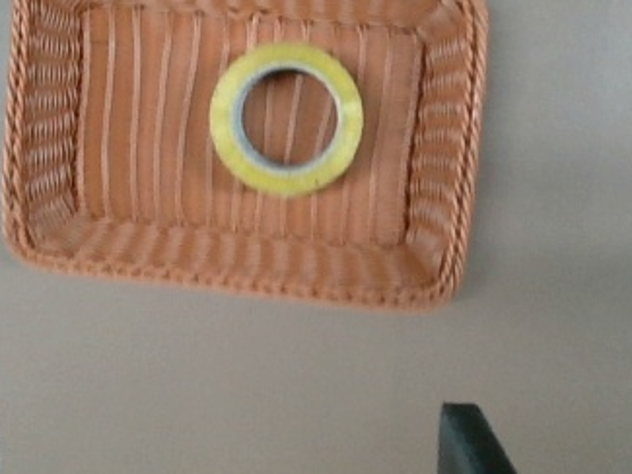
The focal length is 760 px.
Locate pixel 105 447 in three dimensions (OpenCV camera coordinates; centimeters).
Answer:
(-17.7, 17.6, 64.2)

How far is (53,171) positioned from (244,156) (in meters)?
0.154

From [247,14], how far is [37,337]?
0.319 m

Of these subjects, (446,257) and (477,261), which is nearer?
(446,257)

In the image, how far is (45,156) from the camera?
0.575 metres

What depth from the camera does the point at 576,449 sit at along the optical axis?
64.3cm

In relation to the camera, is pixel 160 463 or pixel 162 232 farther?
pixel 160 463

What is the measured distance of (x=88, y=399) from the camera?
63.6 centimetres

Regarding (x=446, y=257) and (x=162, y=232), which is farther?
(x=162, y=232)

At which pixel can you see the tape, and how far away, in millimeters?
(286, 119), 598 millimeters

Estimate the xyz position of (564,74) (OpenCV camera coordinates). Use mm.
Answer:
(196, -129, 596)

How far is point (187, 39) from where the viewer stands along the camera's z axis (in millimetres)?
586

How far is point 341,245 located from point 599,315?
0.214 metres

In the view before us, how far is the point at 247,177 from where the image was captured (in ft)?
1.887

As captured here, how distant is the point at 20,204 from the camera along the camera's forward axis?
55.3cm

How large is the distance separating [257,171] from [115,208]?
0.126m

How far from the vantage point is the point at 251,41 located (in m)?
0.587

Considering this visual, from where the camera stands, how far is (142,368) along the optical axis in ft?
2.073
